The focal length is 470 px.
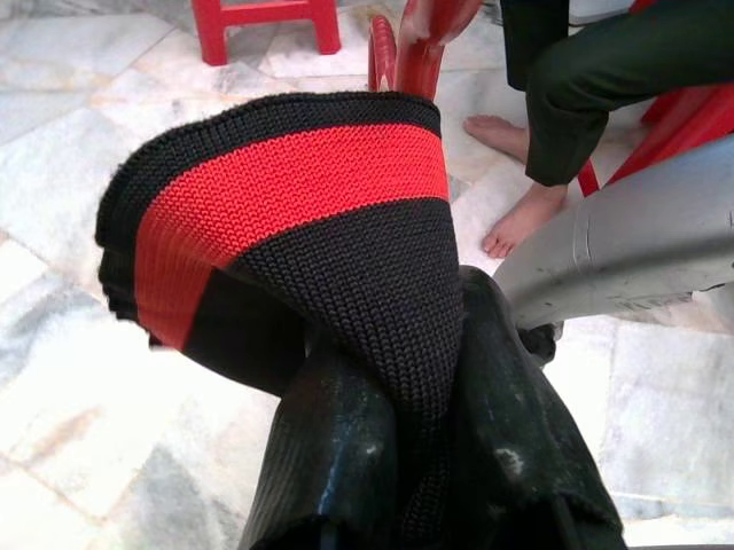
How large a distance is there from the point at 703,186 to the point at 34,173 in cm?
120.4

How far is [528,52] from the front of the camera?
87.2 centimetres

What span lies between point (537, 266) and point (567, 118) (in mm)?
427

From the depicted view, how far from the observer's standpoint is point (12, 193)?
39.18 inches

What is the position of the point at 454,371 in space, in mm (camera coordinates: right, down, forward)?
(12, 14, 66)

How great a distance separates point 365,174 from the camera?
2.65 inches

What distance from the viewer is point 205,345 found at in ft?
0.339

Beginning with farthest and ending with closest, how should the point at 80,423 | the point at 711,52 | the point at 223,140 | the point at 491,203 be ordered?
the point at 491,203 > the point at 80,423 > the point at 711,52 > the point at 223,140

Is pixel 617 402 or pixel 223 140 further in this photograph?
pixel 617 402

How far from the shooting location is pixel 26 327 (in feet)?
2.876

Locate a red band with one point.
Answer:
[298,219]

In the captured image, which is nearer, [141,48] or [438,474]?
[438,474]

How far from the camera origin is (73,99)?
3.608ft

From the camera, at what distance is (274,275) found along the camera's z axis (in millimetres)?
63

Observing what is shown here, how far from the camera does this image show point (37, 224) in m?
0.965

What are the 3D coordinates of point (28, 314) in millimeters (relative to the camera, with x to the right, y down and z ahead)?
(-656, 73, 887)

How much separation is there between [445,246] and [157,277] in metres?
0.051

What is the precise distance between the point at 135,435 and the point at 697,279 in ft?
2.743
